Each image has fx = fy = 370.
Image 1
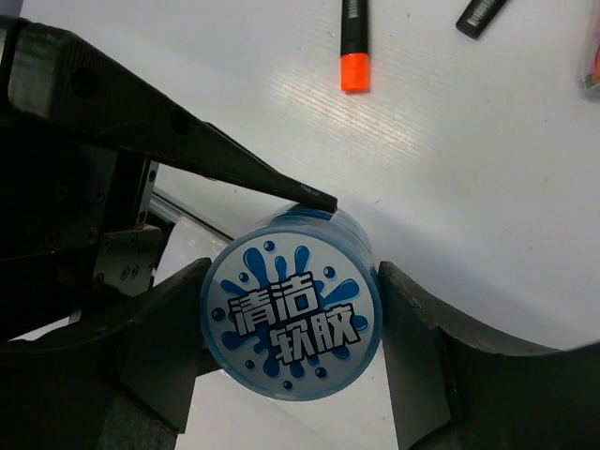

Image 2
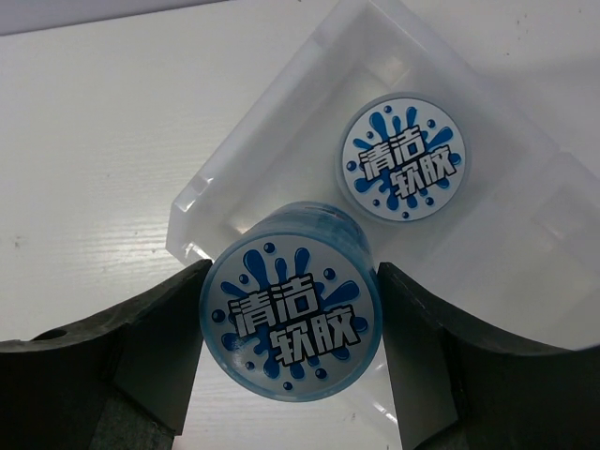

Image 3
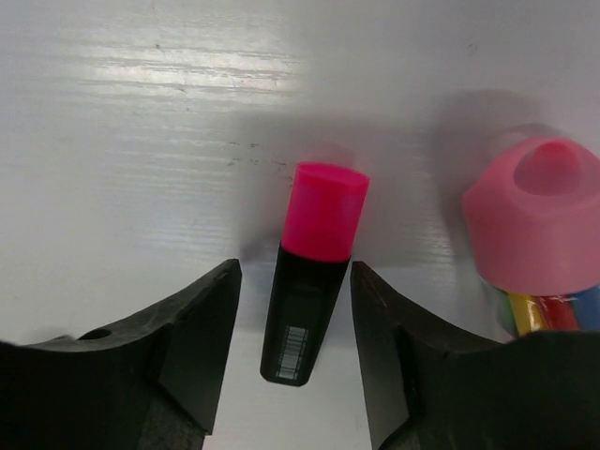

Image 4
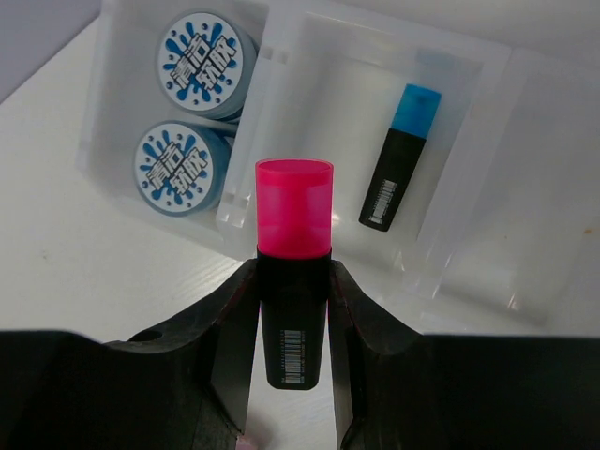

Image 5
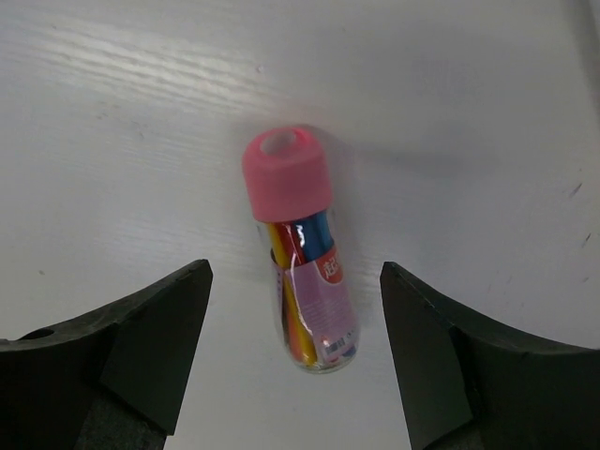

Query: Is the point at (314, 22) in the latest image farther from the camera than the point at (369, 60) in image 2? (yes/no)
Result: no
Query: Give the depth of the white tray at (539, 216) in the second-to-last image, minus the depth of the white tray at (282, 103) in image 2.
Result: 8.7 cm
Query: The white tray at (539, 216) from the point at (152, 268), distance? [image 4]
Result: around 32.3 cm
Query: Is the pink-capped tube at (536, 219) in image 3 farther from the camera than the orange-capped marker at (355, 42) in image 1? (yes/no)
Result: no
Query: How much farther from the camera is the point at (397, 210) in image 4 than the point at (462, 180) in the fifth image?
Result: 6.6 cm
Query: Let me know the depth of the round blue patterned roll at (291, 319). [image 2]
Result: around 12.2 cm
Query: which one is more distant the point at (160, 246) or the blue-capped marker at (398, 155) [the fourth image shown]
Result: the point at (160, 246)
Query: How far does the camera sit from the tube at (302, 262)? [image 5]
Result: around 19.0 cm
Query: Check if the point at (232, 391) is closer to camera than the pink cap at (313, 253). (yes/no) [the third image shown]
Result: no
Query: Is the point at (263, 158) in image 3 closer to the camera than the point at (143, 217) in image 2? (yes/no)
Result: yes
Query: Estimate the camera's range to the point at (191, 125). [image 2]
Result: around 25.2 cm
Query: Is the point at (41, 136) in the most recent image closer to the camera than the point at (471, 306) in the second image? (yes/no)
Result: yes
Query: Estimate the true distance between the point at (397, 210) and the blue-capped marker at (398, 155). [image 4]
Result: around 4.3 cm
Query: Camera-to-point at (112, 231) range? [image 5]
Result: around 22.2 cm
